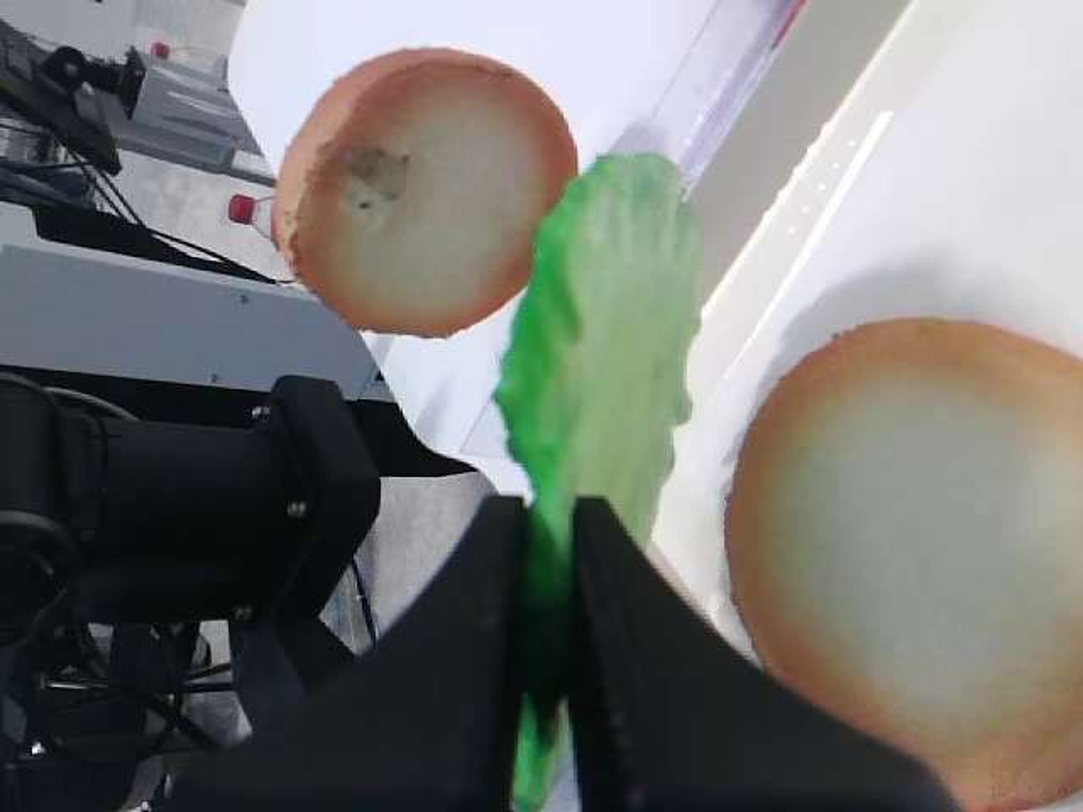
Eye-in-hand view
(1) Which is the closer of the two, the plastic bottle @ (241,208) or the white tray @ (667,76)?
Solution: white tray
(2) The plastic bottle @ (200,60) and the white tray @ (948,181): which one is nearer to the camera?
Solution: white tray
